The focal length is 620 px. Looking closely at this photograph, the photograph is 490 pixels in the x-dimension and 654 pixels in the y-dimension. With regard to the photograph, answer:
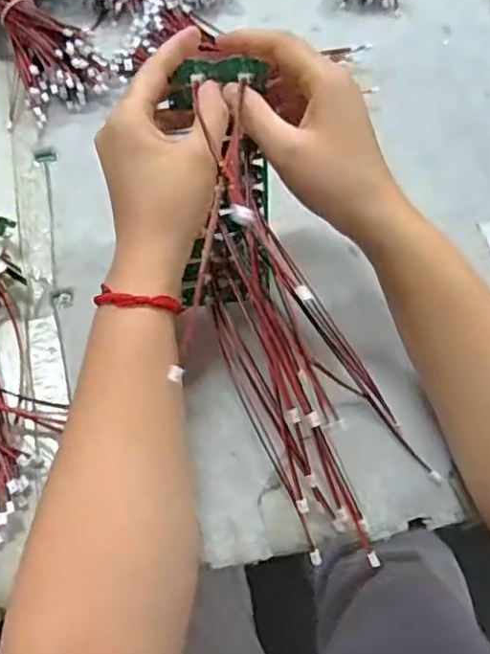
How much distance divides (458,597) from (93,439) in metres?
0.569

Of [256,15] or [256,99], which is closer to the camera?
[256,99]

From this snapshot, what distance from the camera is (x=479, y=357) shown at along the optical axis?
359mm

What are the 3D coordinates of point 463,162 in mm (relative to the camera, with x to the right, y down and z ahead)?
(186, -142, 537)

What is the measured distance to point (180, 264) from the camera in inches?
13.91

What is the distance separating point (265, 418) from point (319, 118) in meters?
0.180

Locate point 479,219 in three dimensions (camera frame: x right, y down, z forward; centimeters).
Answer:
(18.5, -8.6, 50.2)

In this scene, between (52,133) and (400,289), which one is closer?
(400,289)

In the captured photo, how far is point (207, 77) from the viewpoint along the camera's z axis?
1.244ft

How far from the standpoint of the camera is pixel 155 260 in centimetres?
34.8

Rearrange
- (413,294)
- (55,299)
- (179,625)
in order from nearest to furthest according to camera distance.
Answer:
1. (179,625)
2. (413,294)
3. (55,299)

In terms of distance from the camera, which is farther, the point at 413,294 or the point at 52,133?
the point at 52,133

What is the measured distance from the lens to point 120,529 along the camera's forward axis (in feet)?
1.002

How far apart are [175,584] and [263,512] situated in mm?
71

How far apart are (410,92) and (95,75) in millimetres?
287

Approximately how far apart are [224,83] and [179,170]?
7.2 centimetres

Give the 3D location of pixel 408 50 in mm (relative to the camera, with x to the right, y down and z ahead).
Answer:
(156, -266, 590)

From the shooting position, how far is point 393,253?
0.361 meters

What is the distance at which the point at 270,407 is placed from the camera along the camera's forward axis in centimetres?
38.6

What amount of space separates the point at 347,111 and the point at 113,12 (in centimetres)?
35.5

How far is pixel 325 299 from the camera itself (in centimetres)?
45.8

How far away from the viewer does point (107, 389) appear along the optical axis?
32.5 cm

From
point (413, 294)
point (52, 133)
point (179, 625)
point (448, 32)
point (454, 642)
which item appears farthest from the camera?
point (454, 642)
